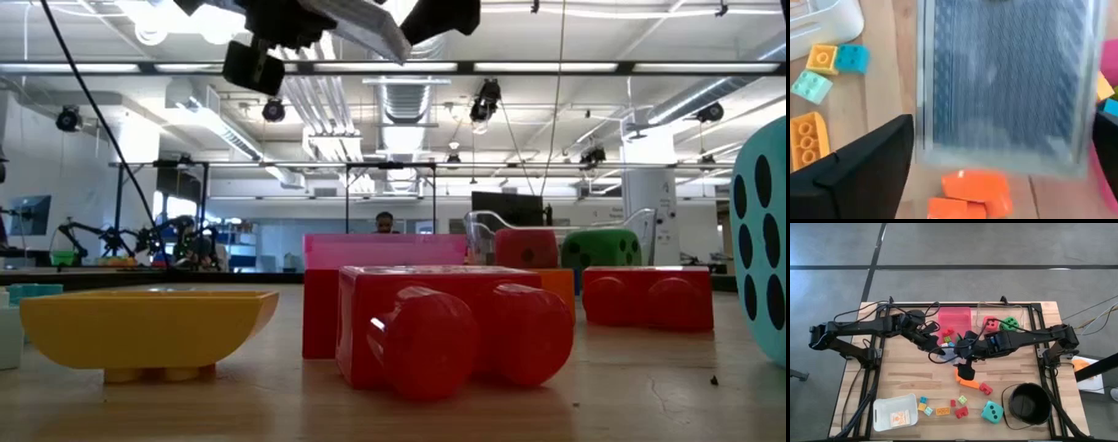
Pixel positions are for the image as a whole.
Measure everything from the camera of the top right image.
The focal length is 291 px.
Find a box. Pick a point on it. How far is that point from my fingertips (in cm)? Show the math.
Where the fingertips would meet: pixel (1010, 131), depth ≈ 10.9 cm
Box: pixel (1005, 55), depth ≈ 9.9 cm
Forward = object depth − fingertip depth = 9.9 − 10.9 = -1.0 cm
Right of the fingertips ≈ -0.3 cm
Down from the fingertips ≈ -2.7 cm
Total distance = √(forward² + right² + down²) = √((-1.0)² + (-0.3)² + (-2.7)²) = 2.9 cm
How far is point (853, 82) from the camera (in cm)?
36.6
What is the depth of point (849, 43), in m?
0.385
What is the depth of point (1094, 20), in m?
0.095
